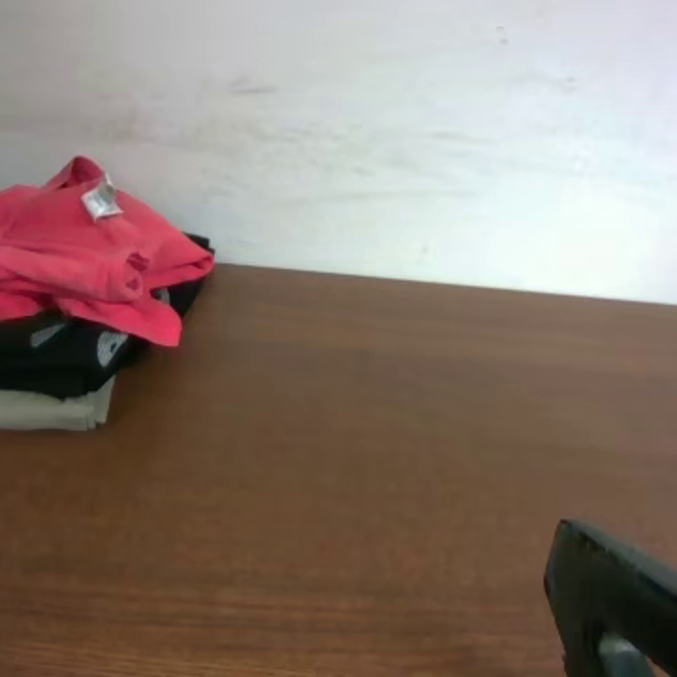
### Euclidean distance, fingertips → the red garment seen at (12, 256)?
[A] 0.356 meters
[B] 1.980 meters
[C] 0.631 meters
[D] 1.117 meters
A

